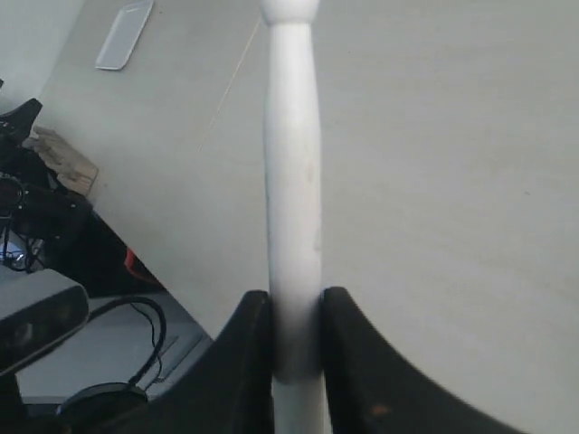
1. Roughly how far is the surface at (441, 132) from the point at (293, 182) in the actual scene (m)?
0.309m
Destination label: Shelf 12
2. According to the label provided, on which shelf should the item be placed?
Shelf 12
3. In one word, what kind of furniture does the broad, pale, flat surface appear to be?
Table
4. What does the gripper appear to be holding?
A long, white, cylindrical object
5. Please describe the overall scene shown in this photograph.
A pair of dark gripper fingers is positioned around a long, white, cylindrical object above a plain, pale surface. Dark equipment and cables are visible along the left side. A small, light-coloured rectangular item lies near the upper left.
